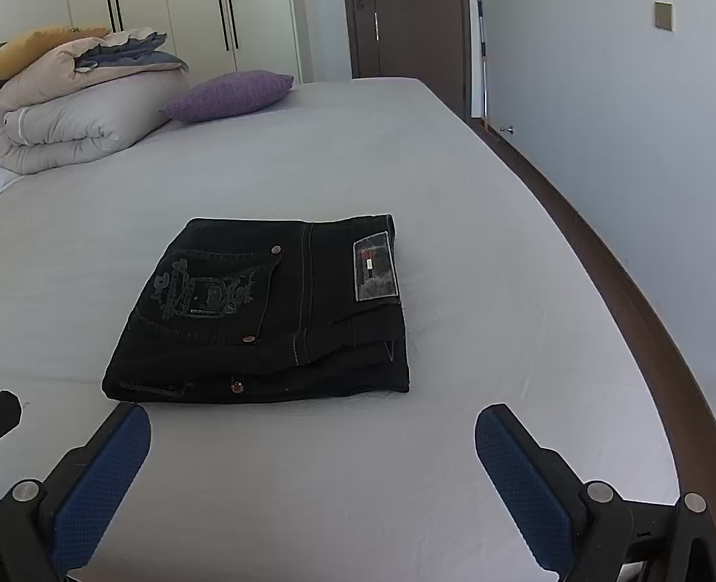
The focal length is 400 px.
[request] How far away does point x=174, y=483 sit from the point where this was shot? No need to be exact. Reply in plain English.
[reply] Looks like 22 cm.
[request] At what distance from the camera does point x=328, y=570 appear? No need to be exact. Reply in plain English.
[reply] That's 18 cm.
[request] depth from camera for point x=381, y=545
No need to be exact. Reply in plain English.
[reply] The camera is 19 cm from point x=381, y=545.
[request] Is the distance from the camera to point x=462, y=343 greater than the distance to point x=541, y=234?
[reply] no
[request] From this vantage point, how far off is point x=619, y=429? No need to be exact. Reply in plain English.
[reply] Point x=619, y=429 sits about 24 cm away.
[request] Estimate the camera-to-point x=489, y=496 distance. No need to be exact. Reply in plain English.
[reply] Depth: 21 cm.
